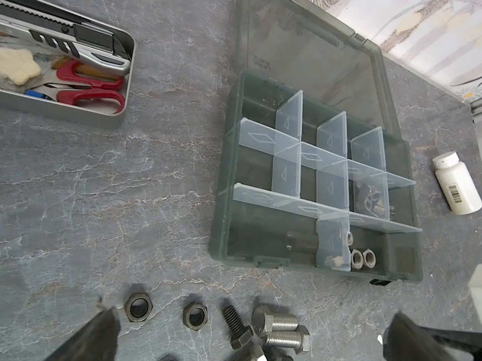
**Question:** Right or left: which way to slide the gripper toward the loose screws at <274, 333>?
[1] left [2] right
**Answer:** 2

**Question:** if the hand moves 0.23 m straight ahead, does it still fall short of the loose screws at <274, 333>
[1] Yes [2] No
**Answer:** 2

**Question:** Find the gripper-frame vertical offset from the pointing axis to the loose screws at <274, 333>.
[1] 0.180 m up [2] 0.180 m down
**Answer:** 2

